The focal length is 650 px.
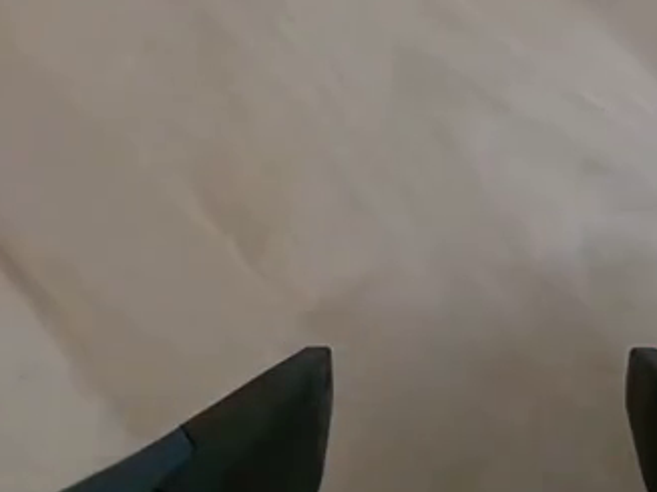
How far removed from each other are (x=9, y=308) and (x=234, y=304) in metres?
0.063

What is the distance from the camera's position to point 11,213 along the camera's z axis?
0.595ft

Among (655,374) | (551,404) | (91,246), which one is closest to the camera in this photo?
(655,374)

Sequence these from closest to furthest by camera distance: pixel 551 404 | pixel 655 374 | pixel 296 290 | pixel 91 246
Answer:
pixel 655 374, pixel 551 404, pixel 296 290, pixel 91 246

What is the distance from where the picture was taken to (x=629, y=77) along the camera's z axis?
0.130 meters

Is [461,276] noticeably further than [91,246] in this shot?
No

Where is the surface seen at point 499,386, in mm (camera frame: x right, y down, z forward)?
(36, 29, 132)

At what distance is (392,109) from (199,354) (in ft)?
0.236

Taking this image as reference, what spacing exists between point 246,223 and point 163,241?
2.2 centimetres

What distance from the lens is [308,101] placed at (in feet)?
0.508

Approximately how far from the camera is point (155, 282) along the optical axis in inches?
6.45

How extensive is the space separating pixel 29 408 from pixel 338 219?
0.302 ft

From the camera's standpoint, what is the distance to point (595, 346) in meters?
0.126

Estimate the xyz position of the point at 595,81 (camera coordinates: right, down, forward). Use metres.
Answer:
(0.056, -0.035, 0.132)

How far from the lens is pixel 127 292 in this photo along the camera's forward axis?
6.55 inches

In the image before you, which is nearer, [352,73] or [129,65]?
[352,73]

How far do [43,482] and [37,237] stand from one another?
0.061m

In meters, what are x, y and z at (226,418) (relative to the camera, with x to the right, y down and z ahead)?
(-0.012, 0.021, 0.080)

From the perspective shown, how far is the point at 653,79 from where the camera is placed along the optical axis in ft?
0.420

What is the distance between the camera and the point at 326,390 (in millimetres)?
102

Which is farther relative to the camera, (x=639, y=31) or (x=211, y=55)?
(x=211, y=55)

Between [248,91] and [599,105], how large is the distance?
0.266 feet

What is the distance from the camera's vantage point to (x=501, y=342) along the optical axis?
0.437 feet
